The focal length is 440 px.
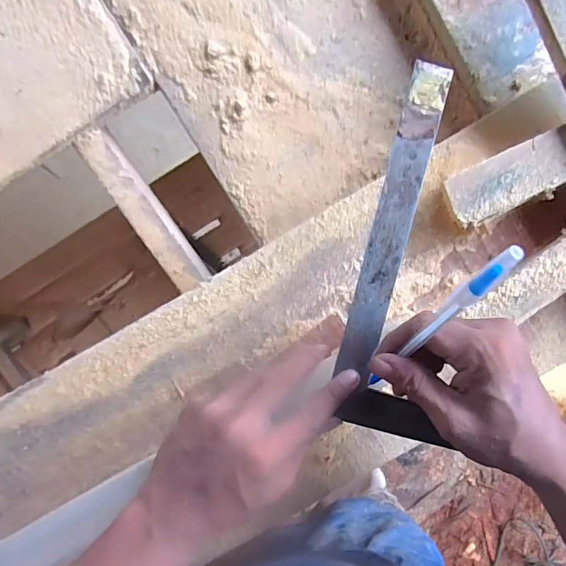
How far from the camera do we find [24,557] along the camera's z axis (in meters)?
0.336

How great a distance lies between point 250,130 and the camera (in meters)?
0.462

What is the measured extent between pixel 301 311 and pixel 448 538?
1.138 metres

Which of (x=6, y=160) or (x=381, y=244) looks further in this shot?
(x=6, y=160)

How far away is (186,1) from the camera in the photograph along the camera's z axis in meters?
0.479

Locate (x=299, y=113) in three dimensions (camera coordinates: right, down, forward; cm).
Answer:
(2.3, -15.4, 45.5)

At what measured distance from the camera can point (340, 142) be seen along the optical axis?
17.59 inches

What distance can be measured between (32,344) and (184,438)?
670mm

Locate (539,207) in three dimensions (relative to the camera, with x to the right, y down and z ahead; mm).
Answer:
(232, -67, 371)

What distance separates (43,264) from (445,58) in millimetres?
715

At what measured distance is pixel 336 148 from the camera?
447 millimetres

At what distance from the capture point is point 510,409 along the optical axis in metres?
0.211

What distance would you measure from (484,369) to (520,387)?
2.4 centimetres

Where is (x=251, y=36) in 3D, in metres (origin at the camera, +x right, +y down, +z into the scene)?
(-0.019, -0.220, 0.467)

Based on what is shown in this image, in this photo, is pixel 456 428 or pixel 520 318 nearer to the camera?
pixel 456 428

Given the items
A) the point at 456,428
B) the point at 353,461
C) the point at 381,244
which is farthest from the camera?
the point at 353,461

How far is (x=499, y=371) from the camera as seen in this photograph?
8.40 inches

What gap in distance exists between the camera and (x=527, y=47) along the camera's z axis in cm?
39.6

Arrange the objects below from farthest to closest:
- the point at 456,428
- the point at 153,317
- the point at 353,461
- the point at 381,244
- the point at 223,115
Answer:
the point at 223,115
the point at 153,317
the point at 353,461
the point at 381,244
the point at 456,428

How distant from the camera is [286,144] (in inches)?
17.92

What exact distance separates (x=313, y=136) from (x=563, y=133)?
0.223 metres

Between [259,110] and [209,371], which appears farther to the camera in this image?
[259,110]

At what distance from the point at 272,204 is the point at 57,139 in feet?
0.687
